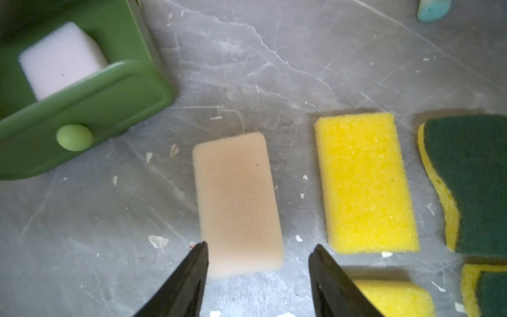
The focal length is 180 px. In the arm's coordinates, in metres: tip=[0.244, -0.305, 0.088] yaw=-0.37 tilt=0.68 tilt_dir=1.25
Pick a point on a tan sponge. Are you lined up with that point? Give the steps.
Tan sponge: pixel (236, 203)
Spot straight below the gripper: (257, 231)
Offset right in the image ≈ -0.019 m
Offset up in the image ≈ 0.022 m
Image right, in the arm's axes = (cos(yaw), sin(yaw)) = (cos(-0.37), sin(-0.37)) = (0.932, -0.362)
Image up, in the arm's axes = (-sin(yaw), cos(yaw)) = (0.362, 0.932)
Move = offset right × image right + offset up × image up = -0.019 × (0.932, -0.362) + 0.022 × (0.362, 0.932) = (-0.010, 0.027) m
Goal = tip + move = (0.244, -0.305) + (-0.010, 0.027) = (0.234, -0.278) m
Length of the move = √((-0.010)² + 0.027²) = 0.029 m
Lined up (within 0.02 m)? 0.029 ≥ 0.02, so no
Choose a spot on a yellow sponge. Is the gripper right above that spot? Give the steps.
Yellow sponge: pixel (365, 181)
Spot straight below the gripper: (257, 231)
Offset right in the image ≈ 0.096 m
Offset up in the image ≈ 0.040 m
Image right, in the arm's axes = (cos(yaw), sin(yaw)) = (cos(-0.37), sin(-0.37)) = (0.932, -0.362)
Image up, in the arm's axes = (-sin(yaw), cos(yaw)) = (0.362, 0.932)
Move = offset right × image right + offset up × image up = 0.096 × (0.932, -0.362) + 0.040 × (0.362, 0.932) = (0.104, 0.003) m
Goal = tip + move = (0.244, -0.305) + (0.104, 0.003) = (0.348, -0.302) m
Length of the move = √(0.104² + 0.003²) = 0.104 m
Lined up (within 0.02 m)? 0.104 ≥ 0.02, so no
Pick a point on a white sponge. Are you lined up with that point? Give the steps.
White sponge: pixel (60, 59)
Spot straight below the gripper: (257, 231)
Offset right in the image ≈ -0.209 m
Offset up in the image ≈ 0.161 m
Image right, in the arm's axes = (cos(yaw), sin(yaw)) = (cos(-0.37), sin(-0.37)) = (0.932, -0.362)
Image up, in the arm's axes = (-sin(yaw), cos(yaw)) = (0.362, 0.932)
Move = offset right × image right + offset up × image up = -0.209 × (0.932, -0.362) + 0.161 × (0.362, 0.932) = (-0.137, 0.226) m
Goal = tip + move = (0.244, -0.305) + (-0.137, 0.226) = (0.107, -0.079) m
Length of the move = √((-0.137)² + 0.226²) = 0.264 m
Lined up (within 0.02 m)? 0.264 ≥ 0.02, so no
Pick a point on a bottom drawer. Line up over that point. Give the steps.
Bottom drawer: pixel (90, 109)
Spot straight below the gripper: (257, 231)
Offset right in the image ≈ -0.151 m
Offset up in the image ≈ 0.100 m
Image right, in the arm's axes = (cos(yaw), sin(yaw)) = (cos(-0.37), sin(-0.37)) = (0.932, -0.362)
Image up, in the arm's axes = (-sin(yaw), cos(yaw)) = (0.362, 0.932)
Move = offset right × image right + offset up × image up = -0.151 × (0.932, -0.362) + 0.100 × (0.362, 0.932) = (-0.105, 0.148) m
Goal = tip + move = (0.244, -0.305) + (-0.105, 0.148) = (0.139, -0.157) m
Length of the move = √((-0.105)² + 0.148²) = 0.181 m
Already lined up (within 0.02 m)? 0.181 ≥ 0.02, so no
